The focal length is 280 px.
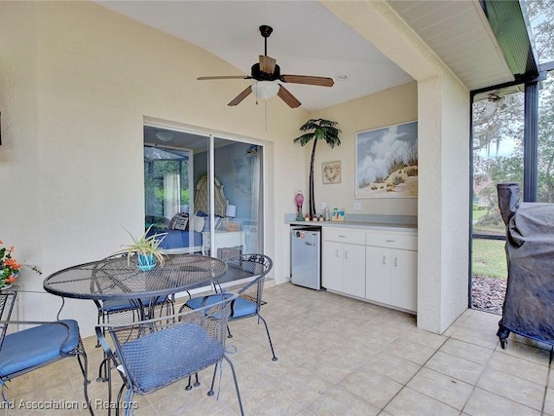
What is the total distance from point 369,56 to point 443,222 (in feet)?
6.31

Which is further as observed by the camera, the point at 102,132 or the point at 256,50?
the point at 256,50

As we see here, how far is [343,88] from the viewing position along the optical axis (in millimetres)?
3808

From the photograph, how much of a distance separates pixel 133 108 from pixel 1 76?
39.9 inches

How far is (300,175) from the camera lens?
15.1ft

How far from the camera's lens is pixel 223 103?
11.7 feet

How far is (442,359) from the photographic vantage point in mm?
2240

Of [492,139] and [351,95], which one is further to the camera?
[351,95]

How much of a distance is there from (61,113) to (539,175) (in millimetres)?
4399

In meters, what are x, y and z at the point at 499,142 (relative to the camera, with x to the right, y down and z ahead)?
(2.33, -0.68, 3.01)

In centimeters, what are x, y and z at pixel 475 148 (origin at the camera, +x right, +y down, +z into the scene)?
(218, -65, 315)

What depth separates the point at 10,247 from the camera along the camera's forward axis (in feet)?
7.76

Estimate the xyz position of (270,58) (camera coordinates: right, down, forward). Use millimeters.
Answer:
(-60, -1279, 2441)

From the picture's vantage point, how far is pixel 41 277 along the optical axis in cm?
235

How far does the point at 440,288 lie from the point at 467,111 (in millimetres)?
1912

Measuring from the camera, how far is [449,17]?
1970mm

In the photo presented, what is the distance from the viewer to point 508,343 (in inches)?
97.6

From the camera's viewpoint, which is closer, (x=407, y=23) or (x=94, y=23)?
(x=407, y=23)

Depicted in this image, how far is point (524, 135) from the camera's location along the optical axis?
112 inches

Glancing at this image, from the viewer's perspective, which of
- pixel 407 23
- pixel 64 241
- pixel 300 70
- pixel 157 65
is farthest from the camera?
pixel 300 70

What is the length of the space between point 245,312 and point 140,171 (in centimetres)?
183

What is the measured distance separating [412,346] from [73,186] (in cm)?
325

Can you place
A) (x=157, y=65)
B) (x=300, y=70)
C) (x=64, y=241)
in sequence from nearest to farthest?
(x=64, y=241) → (x=157, y=65) → (x=300, y=70)
